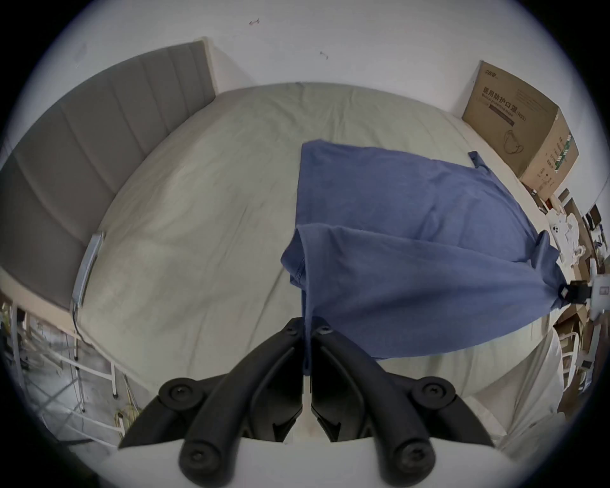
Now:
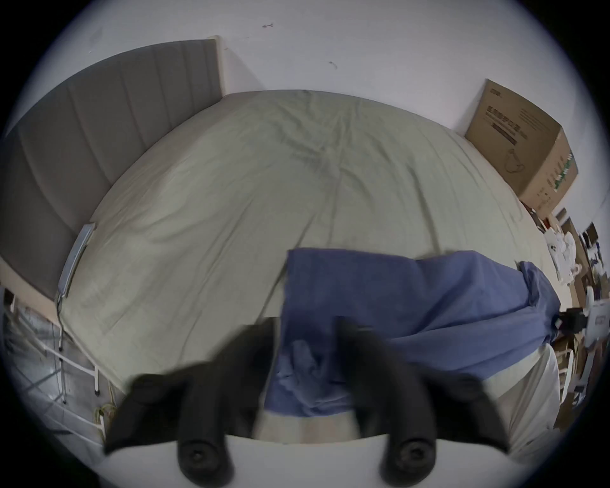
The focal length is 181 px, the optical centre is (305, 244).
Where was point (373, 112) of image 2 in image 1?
[366, 100]
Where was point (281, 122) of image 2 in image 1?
[276, 118]
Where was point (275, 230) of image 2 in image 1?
[275, 225]
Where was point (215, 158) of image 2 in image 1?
[214, 160]
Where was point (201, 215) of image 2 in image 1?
[206, 216]
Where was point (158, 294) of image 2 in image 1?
[172, 292]
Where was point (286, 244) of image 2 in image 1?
[288, 238]
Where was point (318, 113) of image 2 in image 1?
[312, 106]
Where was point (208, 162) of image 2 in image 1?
[208, 164]
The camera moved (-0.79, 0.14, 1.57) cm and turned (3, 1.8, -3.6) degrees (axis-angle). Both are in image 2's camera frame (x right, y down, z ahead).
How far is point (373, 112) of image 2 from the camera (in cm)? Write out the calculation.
In image 1: (366, 100)
Lens distortion: too large to triangulate
Estimated depth: about 53.7 cm
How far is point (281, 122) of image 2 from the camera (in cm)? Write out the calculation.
In image 1: (276, 118)
Lens distortion: too large to triangulate
Estimated depth: about 39.4 cm
